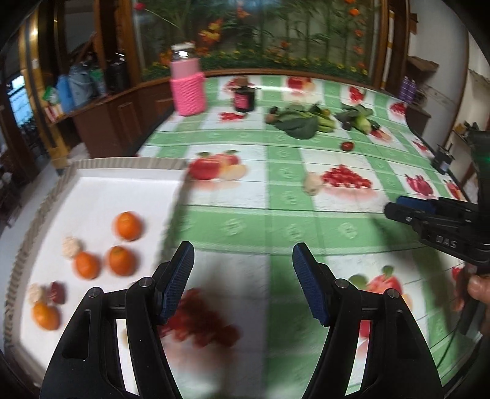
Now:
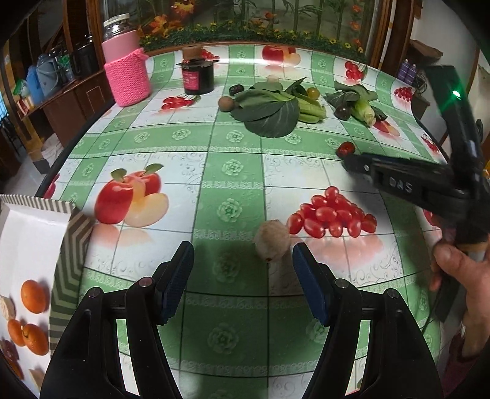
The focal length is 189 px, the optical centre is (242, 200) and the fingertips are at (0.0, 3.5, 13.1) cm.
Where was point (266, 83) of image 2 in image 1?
[295, 105]
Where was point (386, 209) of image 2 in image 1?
[377, 178]
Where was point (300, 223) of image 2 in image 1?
[326, 179]
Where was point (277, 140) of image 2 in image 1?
[306, 141]
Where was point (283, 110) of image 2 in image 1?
[308, 123]
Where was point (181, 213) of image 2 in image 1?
[258, 173]
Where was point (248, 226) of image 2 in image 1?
[298, 179]
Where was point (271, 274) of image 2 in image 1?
[314, 200]
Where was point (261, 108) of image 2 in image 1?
[294, 121]
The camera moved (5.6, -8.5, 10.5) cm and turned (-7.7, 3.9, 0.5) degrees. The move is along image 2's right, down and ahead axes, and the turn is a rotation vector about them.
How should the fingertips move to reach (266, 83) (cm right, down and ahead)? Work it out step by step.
Same point in image 1: (295, 105)
Lens distortion: too large to triangulate
Depth ≈ 25.0 cm
Right of the camera ≈ 3.7 cm
Down from the camera ≈ -18.1 cm
Offset = (right, down, depth) − fingertips = (3.7, -18.1, 25.0) − (0.0, 3.5, 13.1) = (3.7, -21.6, 11.9) cm
Between the fingers? no
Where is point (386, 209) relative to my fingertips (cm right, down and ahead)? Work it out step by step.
Same point in image 1: (377, 178)
Lens distortion: too large to triangulate
Depth ≈ 16.3 cm
Right of the camera ≈ 15.7 cm
Down from the camera ≈ 0.9 cm
Offset = (right, down, depth) − fingertips = (15.7, 0.9, 16.3) − (0.0, 3.5, 13.1) = (15.7, -2.6, 3.2) cm
Between the fingers? no
